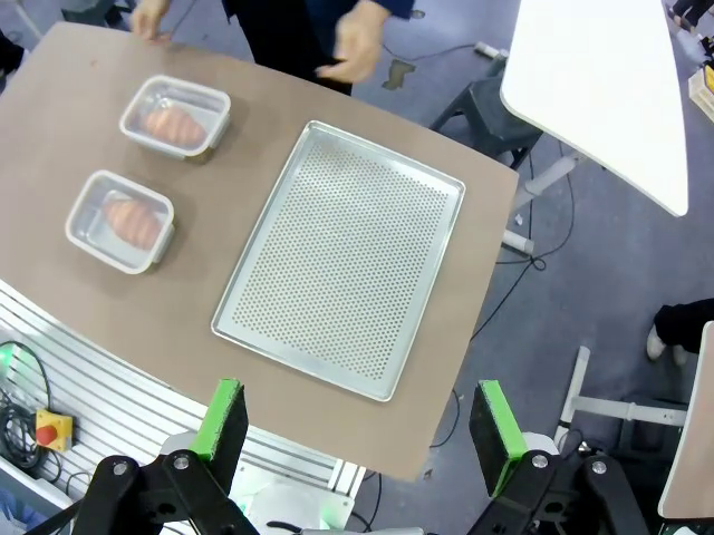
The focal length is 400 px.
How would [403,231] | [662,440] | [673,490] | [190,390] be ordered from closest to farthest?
[190,390]
[403,231]
[673,490]
[662,440]

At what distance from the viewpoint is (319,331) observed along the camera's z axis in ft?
2.079

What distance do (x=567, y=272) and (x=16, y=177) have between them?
6.447 feet

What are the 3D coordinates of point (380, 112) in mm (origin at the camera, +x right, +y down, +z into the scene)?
(43, -305, 716)

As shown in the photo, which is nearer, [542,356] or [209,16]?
[542,356]

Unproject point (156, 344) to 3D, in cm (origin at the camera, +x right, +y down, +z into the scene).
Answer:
(-32.8, 11.4, 60.0)

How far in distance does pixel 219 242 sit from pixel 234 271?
0.061m

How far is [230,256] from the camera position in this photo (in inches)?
25.14

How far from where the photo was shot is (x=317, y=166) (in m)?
0.680

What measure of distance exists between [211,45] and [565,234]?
75.48 inches

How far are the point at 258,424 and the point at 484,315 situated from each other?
119.2cm

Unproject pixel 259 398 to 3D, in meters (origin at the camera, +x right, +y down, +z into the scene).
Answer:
(-0.155, 0.194, 0.605)

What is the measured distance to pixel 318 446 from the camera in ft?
1.977

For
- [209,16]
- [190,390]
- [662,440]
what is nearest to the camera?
[190,390]

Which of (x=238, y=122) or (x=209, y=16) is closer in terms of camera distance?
(x=238, y=122)

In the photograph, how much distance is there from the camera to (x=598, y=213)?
5.670ft

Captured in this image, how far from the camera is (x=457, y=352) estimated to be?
25.77 inches

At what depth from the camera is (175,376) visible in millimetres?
595

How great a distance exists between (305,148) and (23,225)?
584 millimetres

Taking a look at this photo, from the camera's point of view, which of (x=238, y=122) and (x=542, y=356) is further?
(x=542, y=356)

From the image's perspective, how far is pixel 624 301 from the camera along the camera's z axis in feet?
5.494

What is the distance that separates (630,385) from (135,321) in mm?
2027

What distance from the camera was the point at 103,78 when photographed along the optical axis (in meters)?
0.664
